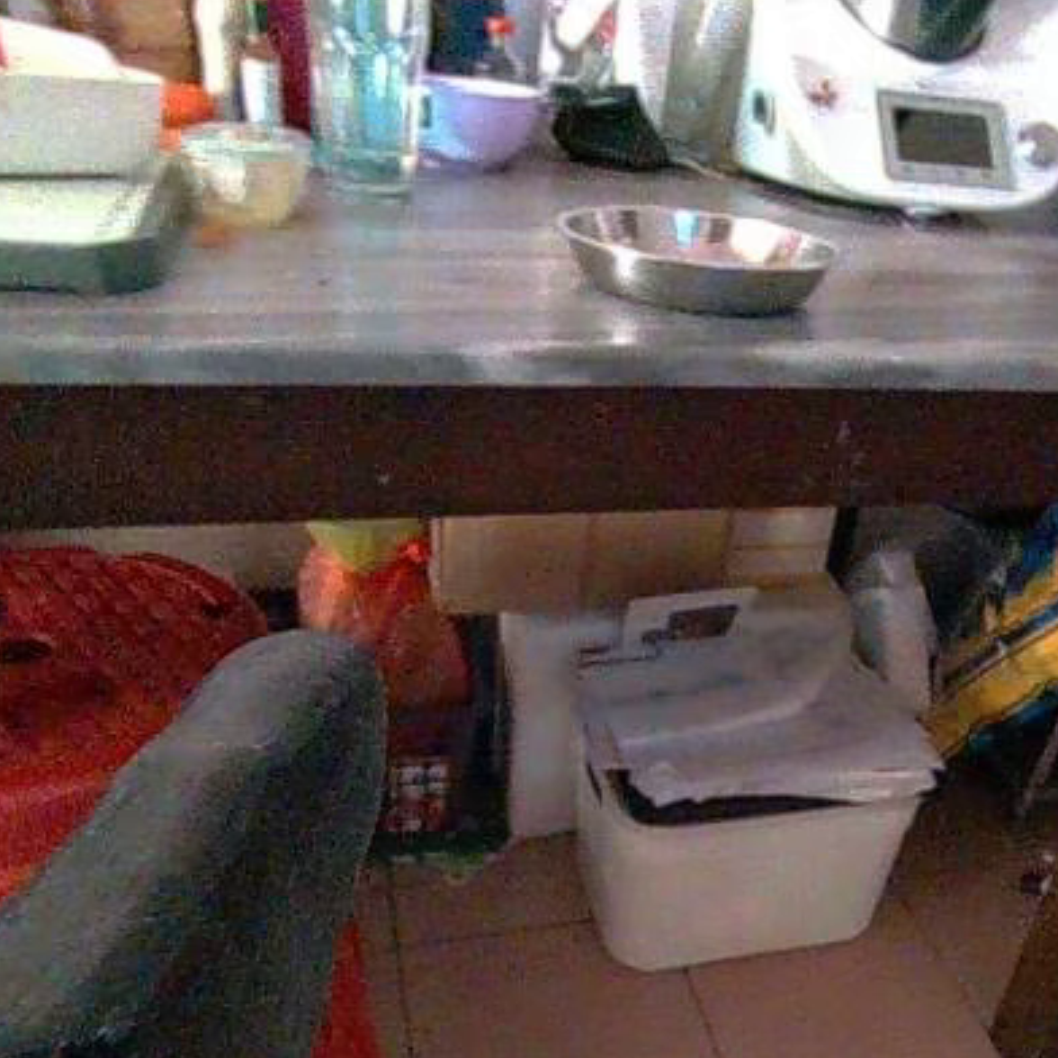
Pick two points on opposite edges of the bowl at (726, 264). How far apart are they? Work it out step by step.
Actual span ~ 13.3 cm
Opposite edges: (570, 245), (822, 277)
Span in pixels = sqrt((822 - 570)**2 + (277 - 245)**2) = 254 px
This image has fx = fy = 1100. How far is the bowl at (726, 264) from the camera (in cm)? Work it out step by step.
Distance = focal length * actual span / span in pixels = 1100 * 13.3 / 254 = 57.6 cm
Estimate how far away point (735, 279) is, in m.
0.544
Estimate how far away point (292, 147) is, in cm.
65.4
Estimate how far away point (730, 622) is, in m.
1.144
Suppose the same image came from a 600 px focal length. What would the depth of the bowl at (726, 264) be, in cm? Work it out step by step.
Distance = focal length * actual span / span in pixels = 600 * 13.3 / 254 = 31.4 cm
